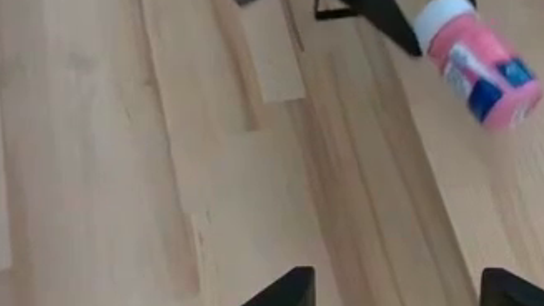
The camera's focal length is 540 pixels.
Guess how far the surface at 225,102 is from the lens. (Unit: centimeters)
about 53.1 centimeters

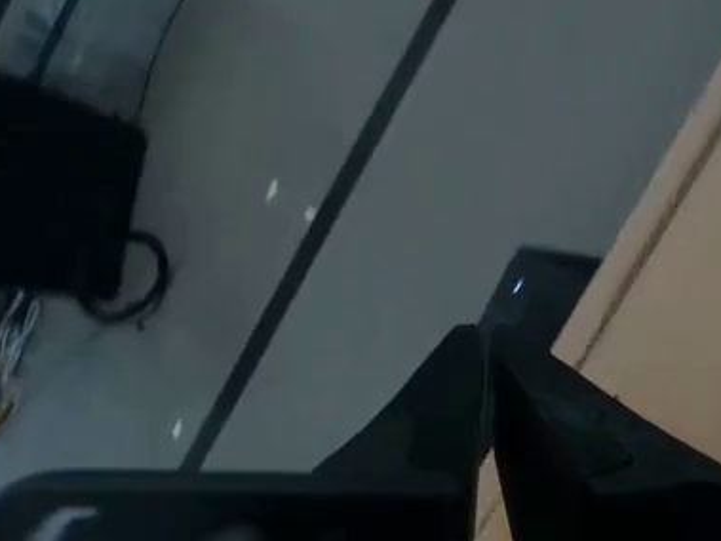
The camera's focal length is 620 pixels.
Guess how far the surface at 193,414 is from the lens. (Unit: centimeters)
about 171.3 centimeters

